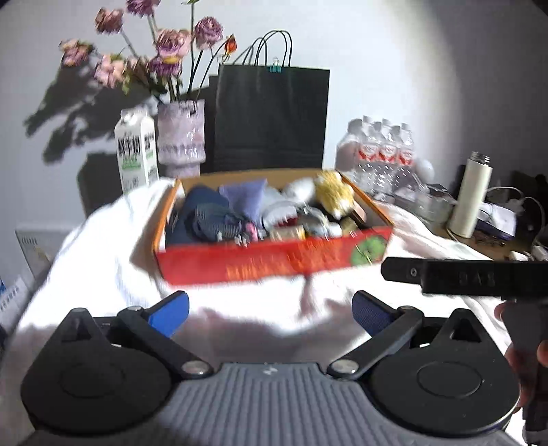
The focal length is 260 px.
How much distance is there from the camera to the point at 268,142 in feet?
1.848

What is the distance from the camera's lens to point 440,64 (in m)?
0.545

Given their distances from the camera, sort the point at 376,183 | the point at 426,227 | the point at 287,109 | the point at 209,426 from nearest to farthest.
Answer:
the point at 209,426 < the point at 426,227 < the point at 287,109 < the point at 376,183

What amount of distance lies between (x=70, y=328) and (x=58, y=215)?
3.230 feet

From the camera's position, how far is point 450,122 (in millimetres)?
639

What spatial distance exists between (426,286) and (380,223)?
23.5 cm

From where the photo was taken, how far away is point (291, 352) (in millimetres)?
249

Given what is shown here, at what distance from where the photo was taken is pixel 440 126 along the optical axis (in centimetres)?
64.6

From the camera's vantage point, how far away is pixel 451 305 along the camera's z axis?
28.6cm

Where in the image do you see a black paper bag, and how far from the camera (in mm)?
(270, 116), 539 mm

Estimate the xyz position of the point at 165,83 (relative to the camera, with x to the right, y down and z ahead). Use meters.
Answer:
(-0.241, -0.329, 0.477)

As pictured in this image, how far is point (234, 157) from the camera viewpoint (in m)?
0.572

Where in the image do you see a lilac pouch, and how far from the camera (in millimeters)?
[245,195], 442 millimeters

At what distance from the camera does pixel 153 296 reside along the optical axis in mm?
297

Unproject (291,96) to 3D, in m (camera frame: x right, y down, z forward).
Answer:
(0.045, -0.296, 0.519)

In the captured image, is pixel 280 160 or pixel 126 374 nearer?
pixel 126 374

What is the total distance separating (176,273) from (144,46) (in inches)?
24.52

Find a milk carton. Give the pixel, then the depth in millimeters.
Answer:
(135, 151), 485 millimeters

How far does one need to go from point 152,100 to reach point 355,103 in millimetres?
558

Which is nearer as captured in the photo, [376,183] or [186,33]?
[186,33]
